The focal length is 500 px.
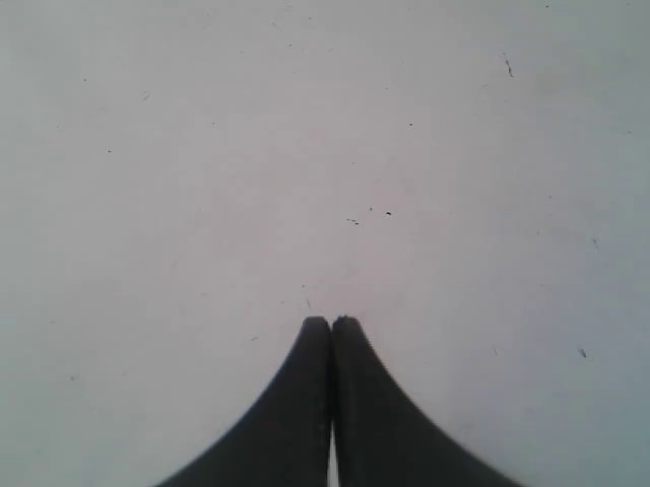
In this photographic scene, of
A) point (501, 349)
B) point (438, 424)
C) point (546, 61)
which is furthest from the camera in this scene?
point (546, 61)

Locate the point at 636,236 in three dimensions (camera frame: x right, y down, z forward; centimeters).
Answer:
(18.3, 0.9, 29.6)

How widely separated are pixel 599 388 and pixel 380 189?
0.175 meters

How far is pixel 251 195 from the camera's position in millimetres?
358

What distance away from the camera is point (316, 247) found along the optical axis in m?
0.317

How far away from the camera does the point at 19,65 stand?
1.781ft

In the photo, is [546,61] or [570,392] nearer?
[570,392]

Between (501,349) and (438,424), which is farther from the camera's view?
(501,349)

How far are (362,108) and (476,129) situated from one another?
0.096 metres

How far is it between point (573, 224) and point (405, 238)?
0.101 m

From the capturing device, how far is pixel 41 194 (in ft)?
1.261

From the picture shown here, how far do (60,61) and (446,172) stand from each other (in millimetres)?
435

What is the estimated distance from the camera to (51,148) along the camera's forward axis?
0.426 meters

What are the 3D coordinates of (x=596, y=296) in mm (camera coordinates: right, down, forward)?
(146, 41, 270)

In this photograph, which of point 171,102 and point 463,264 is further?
point 171,102

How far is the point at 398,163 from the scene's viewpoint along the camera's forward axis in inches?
14.38

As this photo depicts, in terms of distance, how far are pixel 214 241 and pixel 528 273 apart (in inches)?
7.63

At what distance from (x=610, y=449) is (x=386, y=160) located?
22.3 centimetres

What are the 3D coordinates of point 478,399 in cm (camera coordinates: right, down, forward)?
(7.4, 8.5, 24.0)

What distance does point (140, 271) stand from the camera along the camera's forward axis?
0.320 meters

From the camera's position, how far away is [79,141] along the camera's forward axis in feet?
1.409

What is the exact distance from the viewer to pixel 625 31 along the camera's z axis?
46.4 centimetres

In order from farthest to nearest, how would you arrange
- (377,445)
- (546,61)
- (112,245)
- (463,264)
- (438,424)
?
1. (546,61)
2. (112,245)
3. (463,264)
4. (438,424)
5. (377,445)
